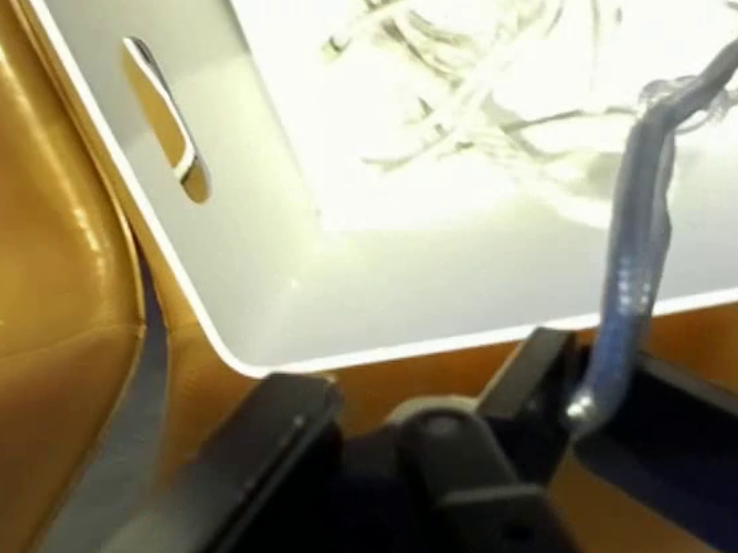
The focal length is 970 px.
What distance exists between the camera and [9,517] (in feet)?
2.062

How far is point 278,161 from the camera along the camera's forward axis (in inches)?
25.02

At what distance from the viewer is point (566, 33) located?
0.553 meters

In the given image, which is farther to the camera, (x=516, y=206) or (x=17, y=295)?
(x=17, y=295)

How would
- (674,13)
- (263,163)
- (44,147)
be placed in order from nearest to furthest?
1. (674,13)
2. (263,163)
3. (44,147)

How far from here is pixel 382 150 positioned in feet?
2.048

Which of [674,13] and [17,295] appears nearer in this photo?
[674,13]

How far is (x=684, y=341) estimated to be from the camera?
0.557 metres

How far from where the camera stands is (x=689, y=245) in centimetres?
49.6

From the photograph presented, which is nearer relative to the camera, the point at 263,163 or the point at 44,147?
the point at 263,163

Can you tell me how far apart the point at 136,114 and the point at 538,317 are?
0.238 metres

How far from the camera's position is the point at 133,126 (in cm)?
52.2

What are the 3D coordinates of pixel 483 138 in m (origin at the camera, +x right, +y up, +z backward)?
(0.070, 0.084, -0.589)

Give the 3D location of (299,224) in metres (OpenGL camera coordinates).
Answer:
(-0.045, 0.034, -0.639)

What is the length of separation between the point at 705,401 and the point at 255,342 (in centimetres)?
43.3

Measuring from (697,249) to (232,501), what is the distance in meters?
0.427

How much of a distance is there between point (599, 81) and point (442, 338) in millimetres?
183

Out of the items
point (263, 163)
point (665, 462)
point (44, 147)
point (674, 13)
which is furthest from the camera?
point (44, 147)

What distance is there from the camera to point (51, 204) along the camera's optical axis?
710mm

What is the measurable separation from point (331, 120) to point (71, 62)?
0.601 feet

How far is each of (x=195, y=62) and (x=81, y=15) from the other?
87 millimetres

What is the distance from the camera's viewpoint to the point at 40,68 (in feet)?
2.179

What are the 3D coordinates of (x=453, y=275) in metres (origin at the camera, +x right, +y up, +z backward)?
(0.048, 0.001, -0.548)
